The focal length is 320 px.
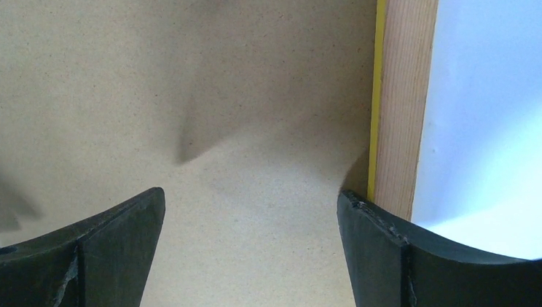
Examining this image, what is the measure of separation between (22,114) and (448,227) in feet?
0.761

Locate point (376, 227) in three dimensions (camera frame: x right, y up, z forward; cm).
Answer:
(3.2, -2.3, 9.8)

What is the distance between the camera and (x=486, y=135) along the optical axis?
0.422 feet

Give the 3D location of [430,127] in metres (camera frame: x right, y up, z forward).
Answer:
(0.065, 0.011, 0.131)

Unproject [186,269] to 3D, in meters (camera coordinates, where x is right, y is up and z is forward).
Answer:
(-0.054, -0.074, 0.200)

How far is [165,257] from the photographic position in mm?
200

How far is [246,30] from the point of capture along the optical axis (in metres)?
0.129

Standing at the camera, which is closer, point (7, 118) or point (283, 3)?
point (283, 3)

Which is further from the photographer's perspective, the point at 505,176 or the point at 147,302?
the point at 147,302

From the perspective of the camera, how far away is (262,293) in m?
0.196

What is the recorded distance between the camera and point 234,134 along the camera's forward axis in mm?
151

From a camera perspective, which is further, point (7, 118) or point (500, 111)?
point (7, 118)

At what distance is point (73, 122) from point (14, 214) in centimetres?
10.3

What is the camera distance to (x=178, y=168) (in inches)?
6.56

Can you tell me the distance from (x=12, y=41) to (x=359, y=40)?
0.548 feet

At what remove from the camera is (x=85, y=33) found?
0.473ft

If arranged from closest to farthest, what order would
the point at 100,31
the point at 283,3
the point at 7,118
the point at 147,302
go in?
the point at 283,3 < the point at 100,31 < the point at 7,118 < the point at 147,302

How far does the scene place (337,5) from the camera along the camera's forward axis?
0.119 metres

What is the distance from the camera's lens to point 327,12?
120mm

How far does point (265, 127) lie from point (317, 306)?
117 mm

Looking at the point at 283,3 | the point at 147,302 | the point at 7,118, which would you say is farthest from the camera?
the point at 147,302

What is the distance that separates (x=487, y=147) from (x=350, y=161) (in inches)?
2.17
